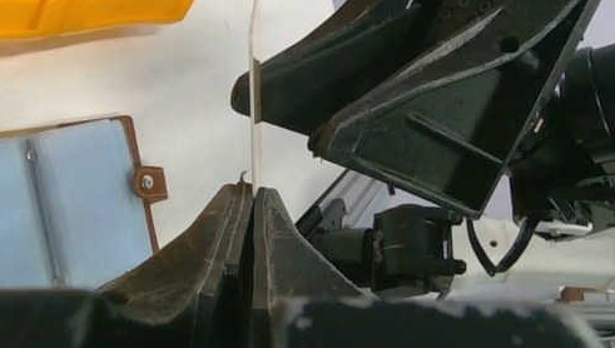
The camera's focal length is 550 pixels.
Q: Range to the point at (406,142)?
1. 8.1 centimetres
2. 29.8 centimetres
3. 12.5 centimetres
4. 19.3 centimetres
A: 4. 19.3 centimetres
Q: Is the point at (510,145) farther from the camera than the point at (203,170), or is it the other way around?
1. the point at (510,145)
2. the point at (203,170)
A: 2. the point at (203,170)
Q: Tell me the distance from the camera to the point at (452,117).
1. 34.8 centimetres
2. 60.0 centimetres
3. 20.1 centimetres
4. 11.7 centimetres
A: 3. 20.1 centimetres
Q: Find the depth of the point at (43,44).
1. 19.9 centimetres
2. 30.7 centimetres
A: 2. 30.7 centimetres
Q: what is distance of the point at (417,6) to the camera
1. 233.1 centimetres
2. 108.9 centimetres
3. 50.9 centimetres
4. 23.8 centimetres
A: 4. 23.8 centimetres
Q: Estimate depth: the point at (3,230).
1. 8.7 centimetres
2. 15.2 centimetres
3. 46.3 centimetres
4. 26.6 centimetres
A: 4. 26.6 centimetres
